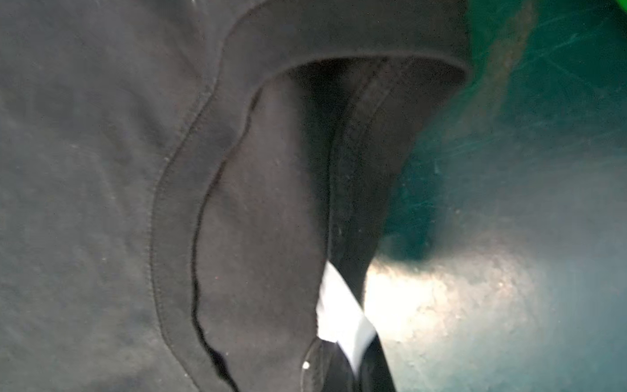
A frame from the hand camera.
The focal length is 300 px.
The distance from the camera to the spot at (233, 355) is 0.131 metres.
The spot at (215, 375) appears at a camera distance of 0.135 metres.
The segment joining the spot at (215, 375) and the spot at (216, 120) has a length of 0.102 metres.
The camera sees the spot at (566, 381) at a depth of 0.111 metres.
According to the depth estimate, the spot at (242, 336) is 0.126 metres from the camera.
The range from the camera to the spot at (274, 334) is 0.121 metres.
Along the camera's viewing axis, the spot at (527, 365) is 0.114 metres out.
